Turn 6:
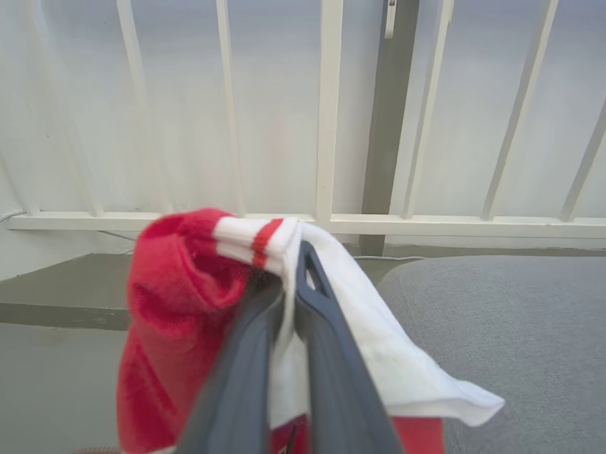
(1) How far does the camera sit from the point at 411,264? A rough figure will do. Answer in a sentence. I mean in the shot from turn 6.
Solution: The point at 411,264 lies at roughly 0.50 m from the camera.
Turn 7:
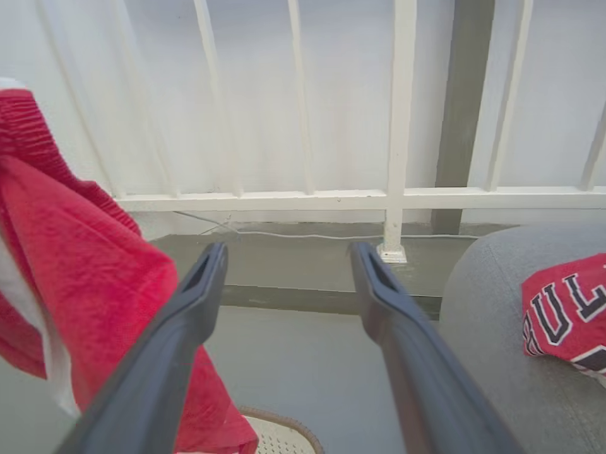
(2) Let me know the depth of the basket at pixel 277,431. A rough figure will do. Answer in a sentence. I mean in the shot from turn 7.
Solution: The z-distance from the camera to the basket at pixel 277,431 is 0.43 m.
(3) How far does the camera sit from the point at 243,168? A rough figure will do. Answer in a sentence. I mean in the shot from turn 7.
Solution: The distance between the lens and the point at 243,168 is 1.05 m.
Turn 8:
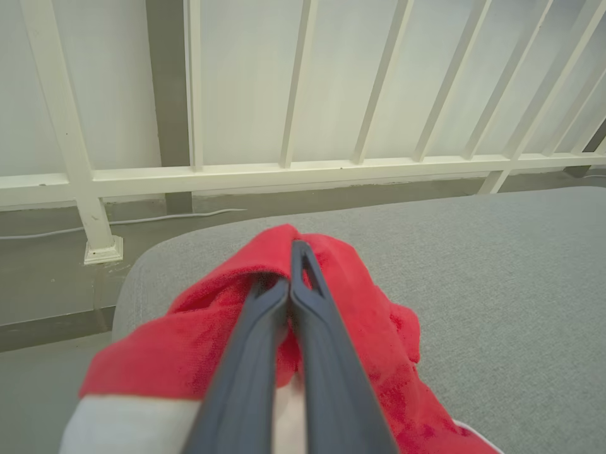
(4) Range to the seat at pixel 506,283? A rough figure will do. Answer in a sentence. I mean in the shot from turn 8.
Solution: Relative to the camera, the seat at pixel 506,283 sits at a depth of 0.32 m.
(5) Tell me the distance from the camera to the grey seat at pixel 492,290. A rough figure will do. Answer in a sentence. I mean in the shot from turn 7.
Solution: Looking through the camera, the grey seat at pixel 492,290 is about 0.39 m away.
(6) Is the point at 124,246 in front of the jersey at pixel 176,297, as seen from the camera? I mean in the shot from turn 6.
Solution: Nope
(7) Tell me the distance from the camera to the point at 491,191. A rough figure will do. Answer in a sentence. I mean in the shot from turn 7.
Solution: Seen from the camera, the point at 491,191 lies at a depth of 0.71 m.
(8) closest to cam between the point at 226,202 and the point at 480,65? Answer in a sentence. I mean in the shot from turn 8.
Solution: Comparing the point at 226,202 and the point at 480,65, the smaller distance from the camera belongs to the point at 226,202.
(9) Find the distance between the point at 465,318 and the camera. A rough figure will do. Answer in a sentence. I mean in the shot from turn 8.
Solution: The camera's distance to the point at 465,318 comes out to 0.27 m.
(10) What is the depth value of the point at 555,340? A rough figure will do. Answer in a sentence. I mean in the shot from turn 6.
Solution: The depth of the point at 555,340 is 0.33 m.
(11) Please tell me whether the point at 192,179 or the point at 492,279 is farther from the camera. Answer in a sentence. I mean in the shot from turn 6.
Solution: Of the pair the point at 192,179 and the point at 492,279, the one farther out is the point at 192,179.
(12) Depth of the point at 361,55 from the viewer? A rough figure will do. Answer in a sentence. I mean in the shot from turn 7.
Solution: The estimated depth of the point at 361,55 from the camera is 0.83 m.
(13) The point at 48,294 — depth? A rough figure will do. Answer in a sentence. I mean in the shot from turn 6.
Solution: The z-distance from the camera to the point at 48,294 is 0.77 m.
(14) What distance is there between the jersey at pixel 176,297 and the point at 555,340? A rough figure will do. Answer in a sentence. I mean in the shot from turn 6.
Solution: Measured point to point, the jersey at pixel 176,297 and the point at 555,340 are 0.39 m apart.
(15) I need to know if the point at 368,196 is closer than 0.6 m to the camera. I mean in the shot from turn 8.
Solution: Nope
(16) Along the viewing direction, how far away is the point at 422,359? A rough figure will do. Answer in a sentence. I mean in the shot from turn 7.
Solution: From where the picture was taken, the point at 422,359 is about 0.07 m away.
